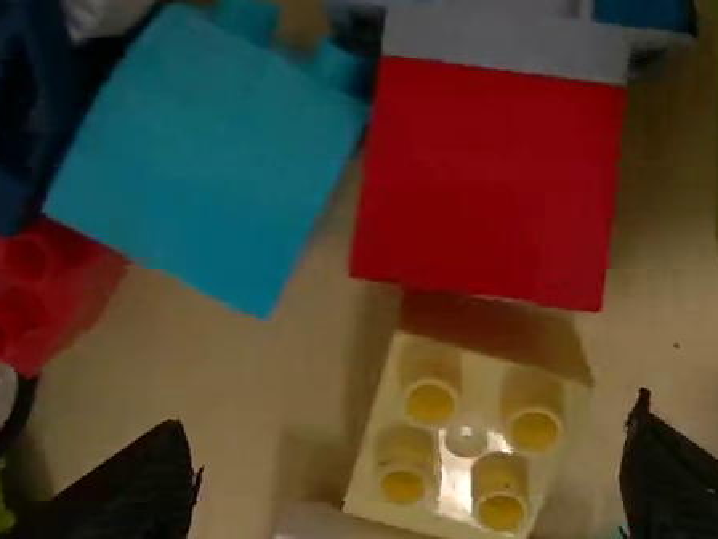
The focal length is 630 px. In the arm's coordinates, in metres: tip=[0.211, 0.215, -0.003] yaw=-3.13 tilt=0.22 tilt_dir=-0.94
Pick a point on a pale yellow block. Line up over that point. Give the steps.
Pale yellow block: at (470, 429)
Going straight down, the gripper lands at: (412, 429)
Error right in the picture: about 0.009 m
Error up in the picture: about -0.001 m
Picture right, in the arm's axes = (cos(yaw), sin(yaw)) = (cos(-3.13), sin(-3.13)) = (-1.000, -0.012)
Picture up, in the arm's axes = (-sin(yaw), cos(yaw)) = (0.012, -1.000)
Move = error right * picture right + error up * picture up = 0.009 * (-1.000, -0.012) + (-0.001) * (0.012, -1.000) = (-0.009, 0.001) m
Goal = tip + move = (0.211, 0.215) + (-0.009, 0.001) = (0.202, 0.216) m
Distance to move = sqrt((-0.009)^2 + 0.001^2) = 0.009 m
Lined up before the move (within 0.02 m)? 0.009 < 0.02, so yes
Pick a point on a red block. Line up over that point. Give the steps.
Red block: at (488, 177)
Going straight down, the gripper lands at: (412, 429)
Error right in the picture: about 0.010 m
Error up in the picture: about 0.043 m
Picture right, in the arm's axes = (cos(yaw), sin(yaw)) = (cos(-3.13), sin(-3.13)) = (-1.000, -0.012)
Picture up, in the arm's axes = (-sin(yaw), cos(yaw)) = (0.012, -1.000)
Move = error right * picture right + error up * picture up = 0.010 * (-1.000, -0.012) + 0.043 * (0.012, -1.000) = (-0.009, -0.043) m
Goal = tip + move = (0.211, 0.215) + (-0.009, -0.043) = (0.202, 0.172) m
Distance to move = sqrt((-0.009)^2 + (-0.043)^2) = 0.044 m
Lined up before the move (within 0.02 m)? 0.044 >= 0.02, so no
